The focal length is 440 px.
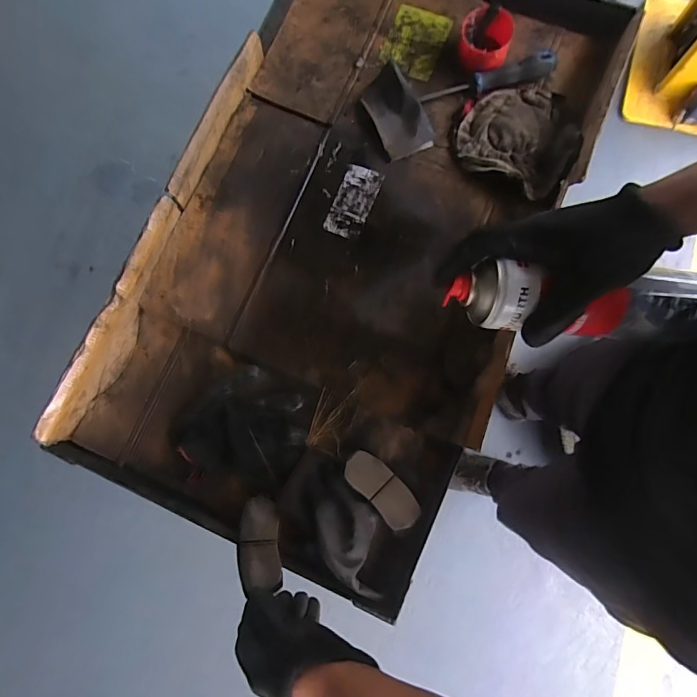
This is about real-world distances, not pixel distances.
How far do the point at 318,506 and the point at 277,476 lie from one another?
0.061 metres

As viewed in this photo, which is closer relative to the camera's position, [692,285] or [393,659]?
[692,285]

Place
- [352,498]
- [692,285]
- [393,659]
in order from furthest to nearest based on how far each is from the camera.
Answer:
[393,659] → [352,498] → [692,285]

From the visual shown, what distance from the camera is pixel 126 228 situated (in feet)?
4.792

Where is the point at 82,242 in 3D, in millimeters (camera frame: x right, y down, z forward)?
(-851, -337, 1398)

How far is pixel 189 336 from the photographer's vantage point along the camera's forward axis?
1.885 feet

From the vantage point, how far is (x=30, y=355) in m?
1.541

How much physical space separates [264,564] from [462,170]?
53.7 centimetres

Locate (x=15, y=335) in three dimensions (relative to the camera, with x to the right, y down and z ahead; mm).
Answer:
(-1186, -46, 1553)

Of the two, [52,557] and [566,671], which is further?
[52,557]

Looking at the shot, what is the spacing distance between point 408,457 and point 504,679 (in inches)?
39.90

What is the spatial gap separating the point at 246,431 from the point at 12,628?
133.7cm

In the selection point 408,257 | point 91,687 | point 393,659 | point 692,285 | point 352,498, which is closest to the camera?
point 692,285

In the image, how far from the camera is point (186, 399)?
55.0 centimetres

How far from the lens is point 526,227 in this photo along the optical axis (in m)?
0.345

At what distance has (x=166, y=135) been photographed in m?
1.651

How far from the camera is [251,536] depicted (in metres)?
0.487

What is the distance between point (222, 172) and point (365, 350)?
31.3cm

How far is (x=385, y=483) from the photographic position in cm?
51.2

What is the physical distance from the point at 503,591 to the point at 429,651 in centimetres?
25.9

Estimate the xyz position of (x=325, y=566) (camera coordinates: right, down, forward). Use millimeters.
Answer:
(-26, 246, 493)

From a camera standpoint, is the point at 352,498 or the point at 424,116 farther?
the point at 424,116

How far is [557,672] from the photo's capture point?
1162mm
